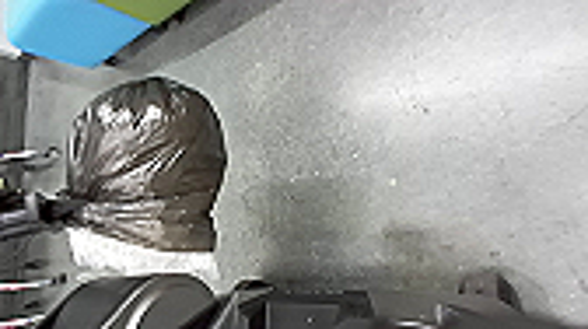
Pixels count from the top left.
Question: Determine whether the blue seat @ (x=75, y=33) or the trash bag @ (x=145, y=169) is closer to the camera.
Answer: It's the trash bag.

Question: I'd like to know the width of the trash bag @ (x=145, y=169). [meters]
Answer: Around 0.246 m across.

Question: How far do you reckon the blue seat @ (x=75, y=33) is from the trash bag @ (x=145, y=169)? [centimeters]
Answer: Estimated: 113.0 cm.

